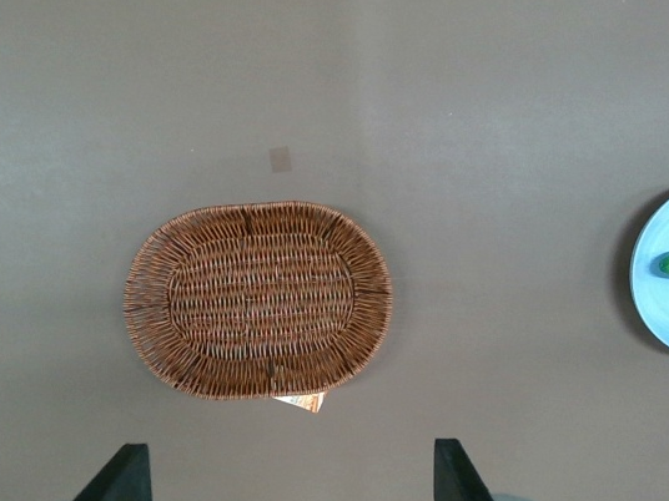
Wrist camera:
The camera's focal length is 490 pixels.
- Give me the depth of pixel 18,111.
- 0.543m
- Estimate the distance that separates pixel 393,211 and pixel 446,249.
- 0.079m
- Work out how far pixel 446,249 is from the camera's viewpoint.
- 0.584m
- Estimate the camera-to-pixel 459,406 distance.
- 0.600m
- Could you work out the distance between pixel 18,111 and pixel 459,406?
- 0.627m
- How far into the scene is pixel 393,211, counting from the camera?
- 0.576m
